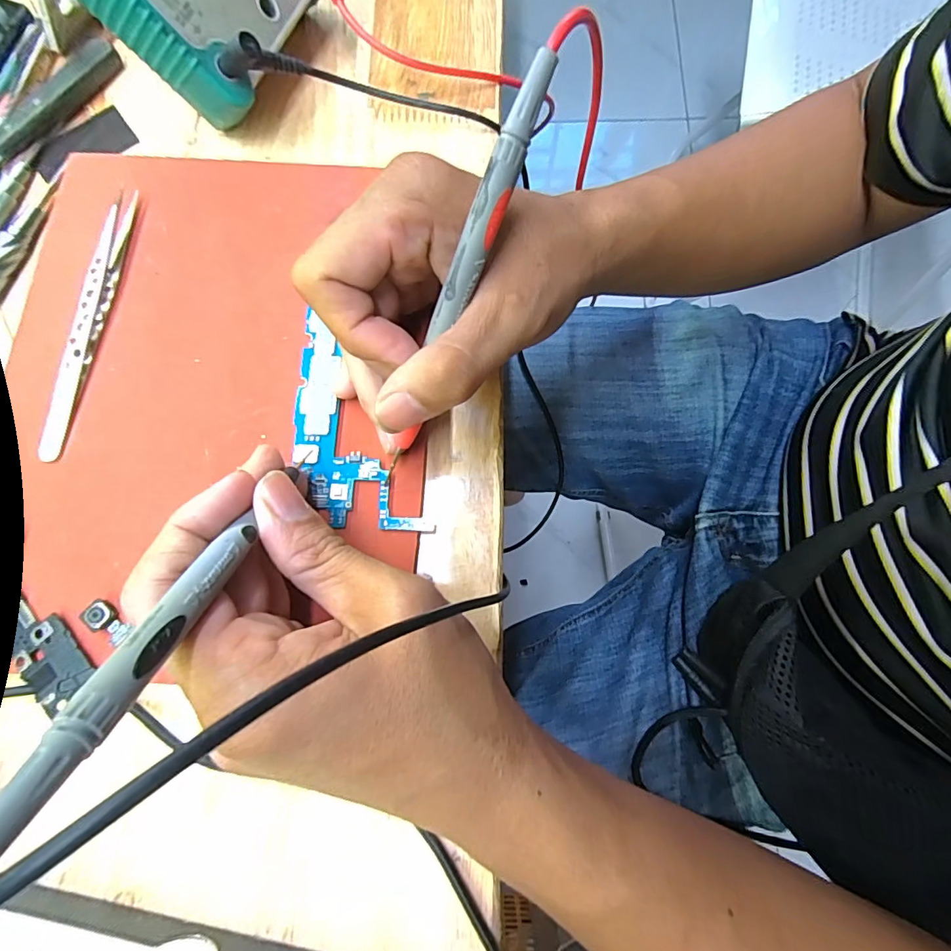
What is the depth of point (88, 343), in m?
0.215
